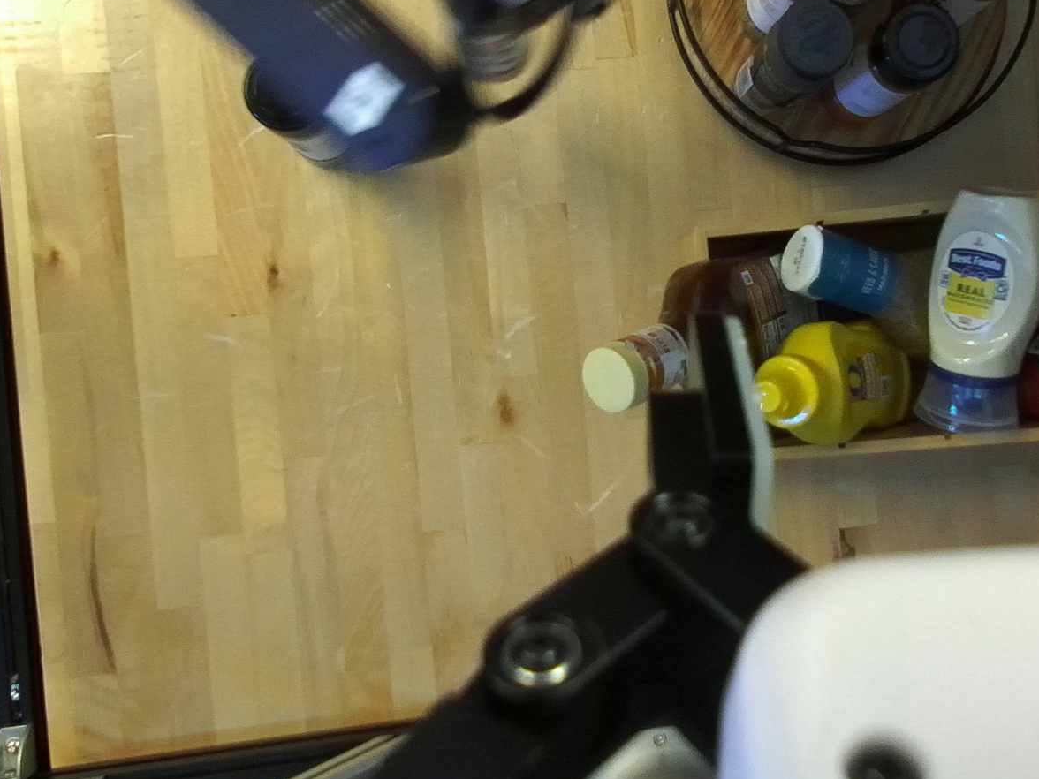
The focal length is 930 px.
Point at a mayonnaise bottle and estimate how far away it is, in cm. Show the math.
Location: (991, 245)
Edges: (967, 431), (1002, 190)
Apparent size = sqrt((1002 - 967)^2 + (431 - 190)^2) = 244 px
Real size ≈ 13.8 cm
Distance = focal length * real size / apparent size = 930 * 13.8 / 244 = 52.6 cm
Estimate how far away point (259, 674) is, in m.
0.602
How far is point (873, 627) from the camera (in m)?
0.085
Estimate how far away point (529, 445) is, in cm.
62.0
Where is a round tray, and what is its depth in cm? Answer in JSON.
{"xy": [797, 129], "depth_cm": 61.3}
